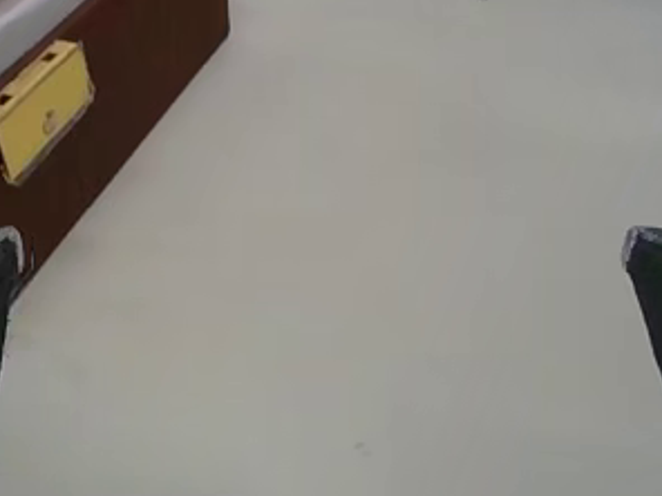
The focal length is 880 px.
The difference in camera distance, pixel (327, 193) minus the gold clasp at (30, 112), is 49 mm.
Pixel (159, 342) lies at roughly 193 mm from the camera.
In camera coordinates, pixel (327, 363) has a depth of 189 mm.
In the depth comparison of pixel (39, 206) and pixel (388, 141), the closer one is pixel (39, 206).
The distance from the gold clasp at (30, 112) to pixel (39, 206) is 27 mm.
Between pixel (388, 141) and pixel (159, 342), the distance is 90 mm.
